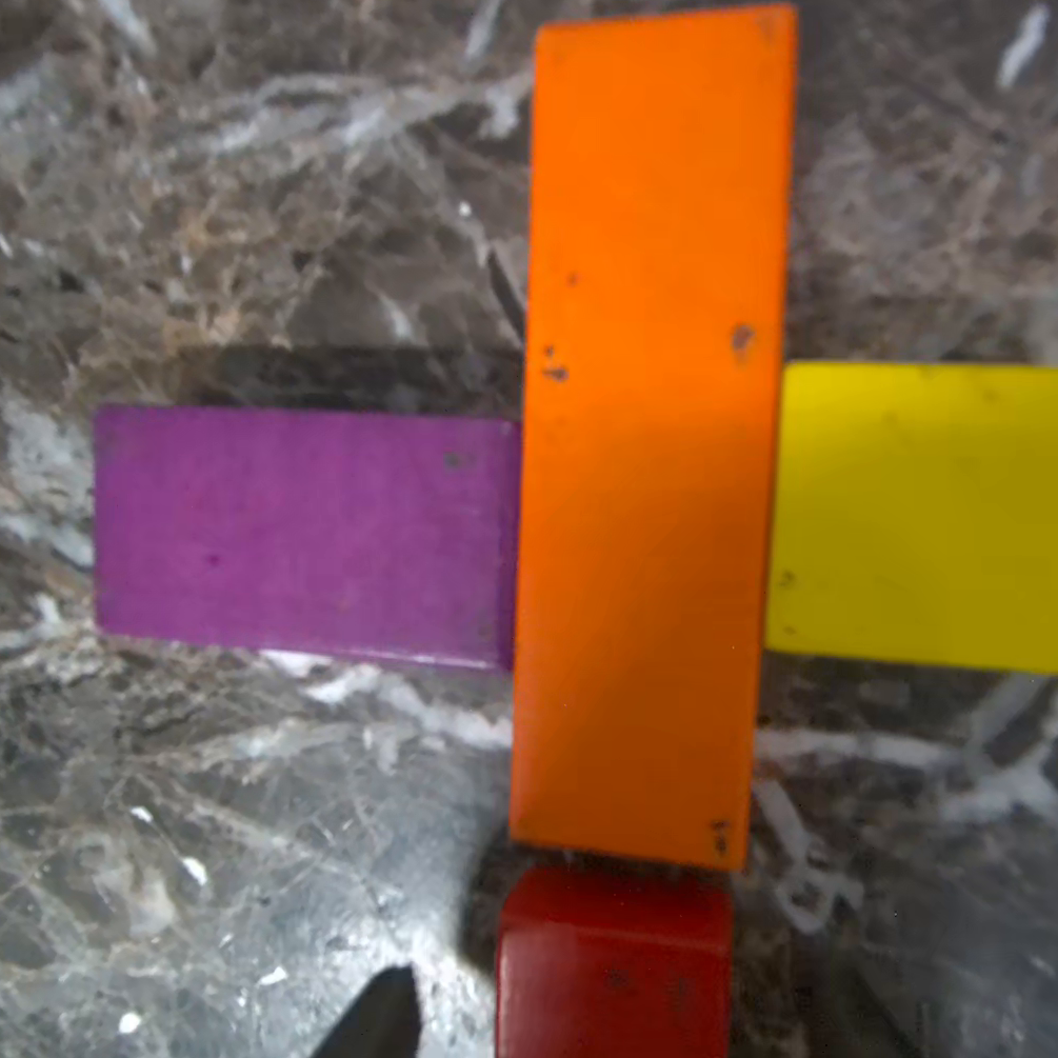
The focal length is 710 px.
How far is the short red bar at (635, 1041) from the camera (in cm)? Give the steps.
Actual size ≈ 2.9 cm
Opposite edges: (496, 1038), (727, 1044)
Apparent size = √((727 - 496)² + (1044 - 1038)²) = 231 px
Depth = focal length × actual size / apparent size = 710 × 2.9 / 231 = 8.9 cm
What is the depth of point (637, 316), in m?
0.08
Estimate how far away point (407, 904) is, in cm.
10.7
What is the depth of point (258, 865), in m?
0.11
